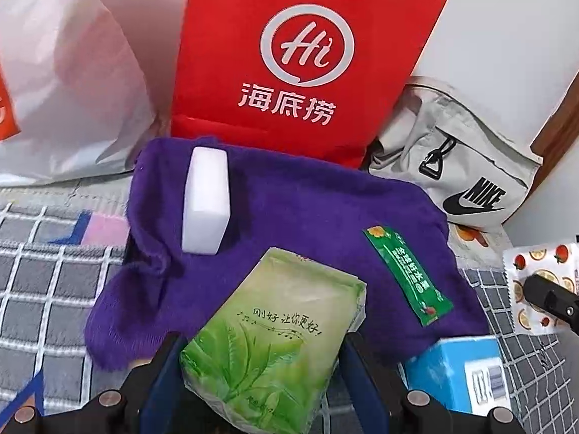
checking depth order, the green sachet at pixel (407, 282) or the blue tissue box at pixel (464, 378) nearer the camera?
The blue tissue box

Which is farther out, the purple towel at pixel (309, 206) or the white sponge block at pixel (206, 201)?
The purple towel

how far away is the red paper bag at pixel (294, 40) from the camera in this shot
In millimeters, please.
223mm

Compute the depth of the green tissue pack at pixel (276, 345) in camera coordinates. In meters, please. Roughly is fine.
0.11m

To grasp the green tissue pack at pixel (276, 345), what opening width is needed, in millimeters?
50mm

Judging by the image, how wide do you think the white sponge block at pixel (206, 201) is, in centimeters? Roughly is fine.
3cm

